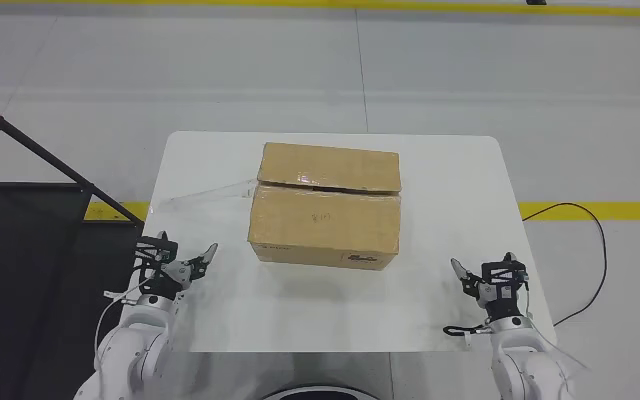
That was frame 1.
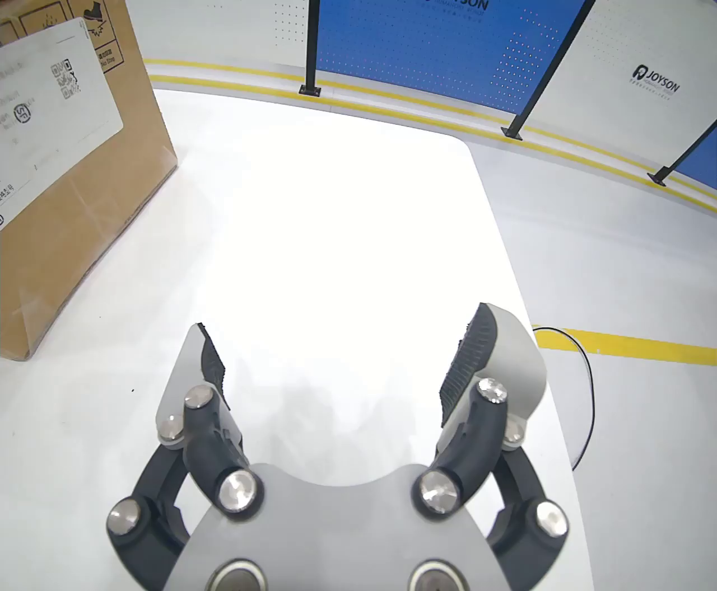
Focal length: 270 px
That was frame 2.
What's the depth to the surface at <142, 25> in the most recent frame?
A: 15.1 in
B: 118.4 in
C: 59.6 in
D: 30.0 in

C

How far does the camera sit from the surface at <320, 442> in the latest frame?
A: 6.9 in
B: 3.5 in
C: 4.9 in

A

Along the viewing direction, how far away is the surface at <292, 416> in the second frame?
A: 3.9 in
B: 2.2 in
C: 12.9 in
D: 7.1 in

D

